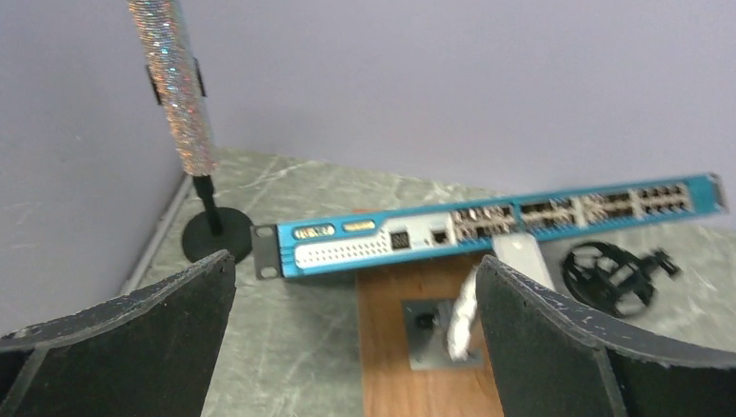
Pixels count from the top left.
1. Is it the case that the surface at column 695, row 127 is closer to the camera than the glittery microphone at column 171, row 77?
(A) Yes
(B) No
(B)
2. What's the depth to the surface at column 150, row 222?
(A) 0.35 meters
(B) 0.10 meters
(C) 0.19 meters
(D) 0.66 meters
(D)
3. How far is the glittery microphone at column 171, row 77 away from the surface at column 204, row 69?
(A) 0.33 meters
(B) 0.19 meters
(A)
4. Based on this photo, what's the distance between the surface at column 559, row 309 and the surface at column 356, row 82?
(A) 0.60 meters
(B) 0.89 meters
(A)
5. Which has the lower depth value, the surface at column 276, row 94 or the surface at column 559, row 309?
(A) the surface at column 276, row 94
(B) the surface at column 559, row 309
(B)
